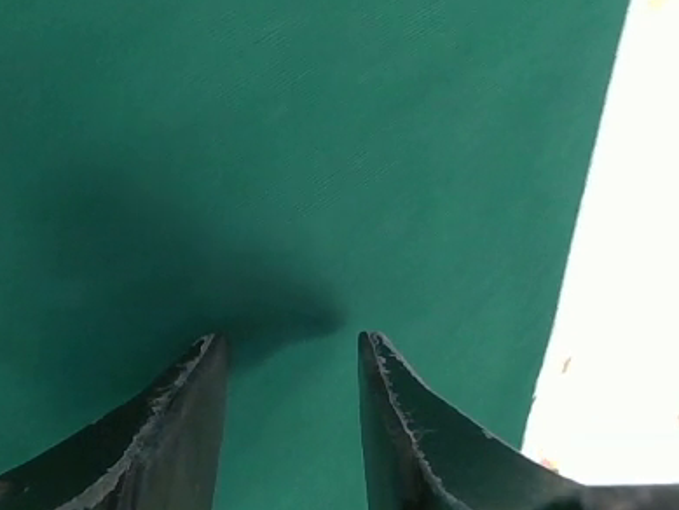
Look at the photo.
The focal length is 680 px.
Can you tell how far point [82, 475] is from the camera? 7.6 cm.
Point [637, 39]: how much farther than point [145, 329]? 3.3 cm.
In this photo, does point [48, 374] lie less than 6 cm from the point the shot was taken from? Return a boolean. False
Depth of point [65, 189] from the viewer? 11.7 cm.
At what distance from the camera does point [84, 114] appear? 11.3 cm.
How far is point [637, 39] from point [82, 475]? 16.0 cm.
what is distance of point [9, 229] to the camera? 11.6 cm.
